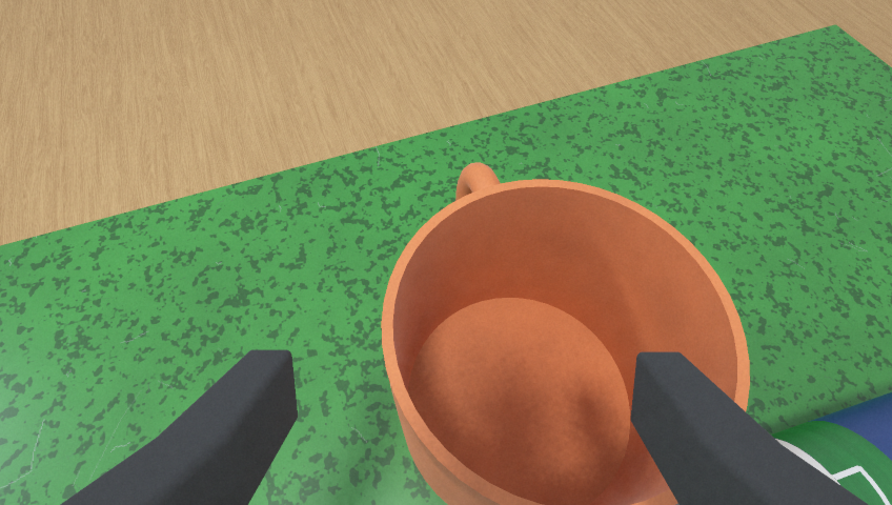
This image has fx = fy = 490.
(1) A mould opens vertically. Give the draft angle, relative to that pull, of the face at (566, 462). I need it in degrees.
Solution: 90
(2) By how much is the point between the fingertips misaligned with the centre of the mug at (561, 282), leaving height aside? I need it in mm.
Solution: 36
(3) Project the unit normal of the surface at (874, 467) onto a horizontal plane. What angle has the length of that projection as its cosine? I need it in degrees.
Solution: 75
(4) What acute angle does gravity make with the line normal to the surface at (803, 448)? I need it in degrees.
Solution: 47
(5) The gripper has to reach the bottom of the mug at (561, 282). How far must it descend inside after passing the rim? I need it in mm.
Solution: 75
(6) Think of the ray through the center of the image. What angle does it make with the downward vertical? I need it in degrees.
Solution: 31
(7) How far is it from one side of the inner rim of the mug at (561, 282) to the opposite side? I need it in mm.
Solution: 87
